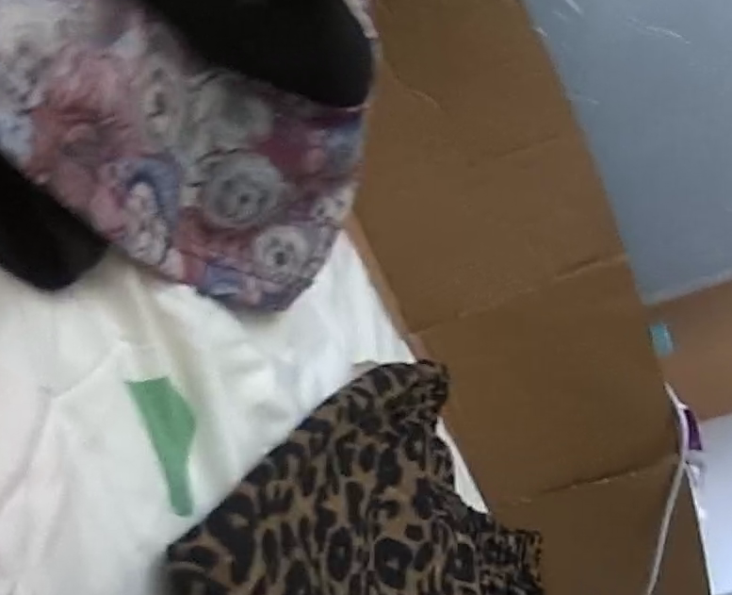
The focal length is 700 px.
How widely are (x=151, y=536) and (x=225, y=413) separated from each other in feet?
0.239

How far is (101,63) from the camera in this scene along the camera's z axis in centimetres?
18.9

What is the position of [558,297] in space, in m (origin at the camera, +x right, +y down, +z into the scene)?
(0.179, -0.005, 0.629)

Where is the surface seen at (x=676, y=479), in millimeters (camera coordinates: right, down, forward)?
(315, 162, 621)

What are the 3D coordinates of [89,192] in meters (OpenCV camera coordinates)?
(-0.084, -0.035, 0.201)

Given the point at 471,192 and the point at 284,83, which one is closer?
the point at 284,83

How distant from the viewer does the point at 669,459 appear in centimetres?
63.1

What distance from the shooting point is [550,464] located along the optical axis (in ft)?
2.195

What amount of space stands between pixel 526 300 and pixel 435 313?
0.287 feet

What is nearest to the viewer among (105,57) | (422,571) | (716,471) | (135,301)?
(105,57)

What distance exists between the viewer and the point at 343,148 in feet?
1.015

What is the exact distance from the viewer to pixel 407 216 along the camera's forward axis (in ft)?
2.094

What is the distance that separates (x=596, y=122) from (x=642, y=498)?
1.205ft

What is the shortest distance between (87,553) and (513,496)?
0.570 m

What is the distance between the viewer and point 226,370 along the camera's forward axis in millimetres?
297

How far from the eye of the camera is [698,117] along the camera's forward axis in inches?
23.29

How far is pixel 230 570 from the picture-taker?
22.9cm

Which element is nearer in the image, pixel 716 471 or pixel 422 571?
pixel 422 571

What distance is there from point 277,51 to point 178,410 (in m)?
0.145

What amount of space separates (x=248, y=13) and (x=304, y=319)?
0.661 feet

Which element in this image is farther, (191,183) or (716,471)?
(716,471)

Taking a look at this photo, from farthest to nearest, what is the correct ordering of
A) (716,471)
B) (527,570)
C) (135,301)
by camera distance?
1. (716,471)
2. (527,570)
3. (135,301)

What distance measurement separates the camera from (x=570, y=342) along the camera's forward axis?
63.6cm
